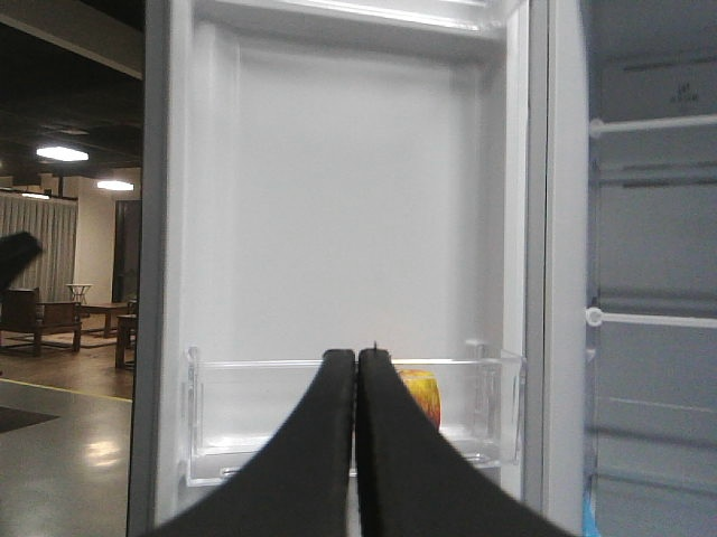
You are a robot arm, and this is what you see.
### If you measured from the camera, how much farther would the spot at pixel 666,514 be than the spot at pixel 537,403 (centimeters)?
Along the optical axis, the spot at pixel 666,514 is offset behind the spot at pixel 537,403 by 26.3cm.

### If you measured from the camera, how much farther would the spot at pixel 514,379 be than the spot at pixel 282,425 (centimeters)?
Along the optical axis, the spot at pixel 514,379 is offset behind the spot at pixel 282,425 by 42.6cm.

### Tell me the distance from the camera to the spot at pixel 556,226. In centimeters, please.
The camera's distance to the spot at pixel 556,226 comes out to 55.2cm.

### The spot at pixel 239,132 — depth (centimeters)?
From where the picture was taken, the spot at pixel 239,132 is about 49.9cm away.

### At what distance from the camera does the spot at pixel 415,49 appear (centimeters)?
The camera depth at the spot at pixel 415,49 is 53.2cm.

